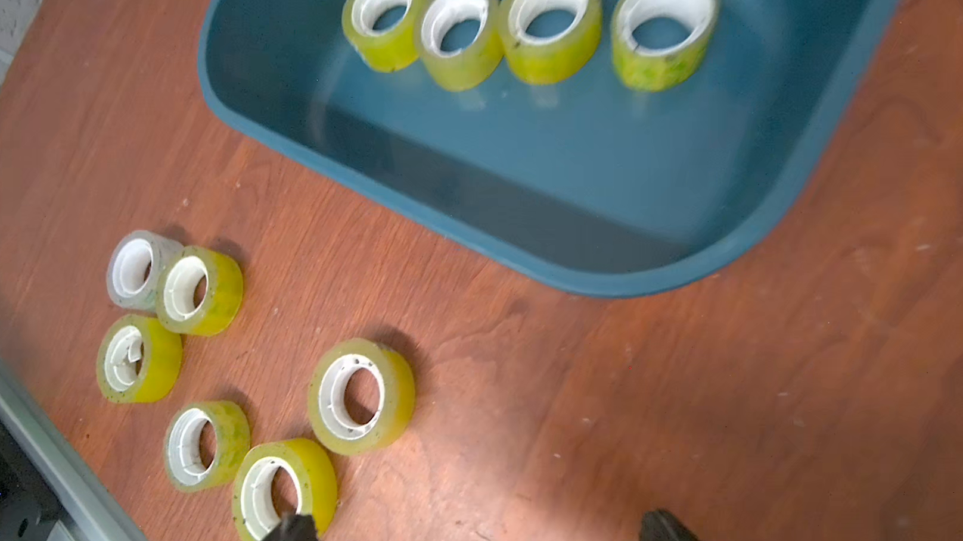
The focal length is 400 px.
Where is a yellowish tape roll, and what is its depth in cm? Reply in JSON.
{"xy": [138, 358], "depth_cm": 24.6}
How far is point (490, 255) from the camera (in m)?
0.118
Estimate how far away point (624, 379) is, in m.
0.164
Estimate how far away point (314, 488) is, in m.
0.183
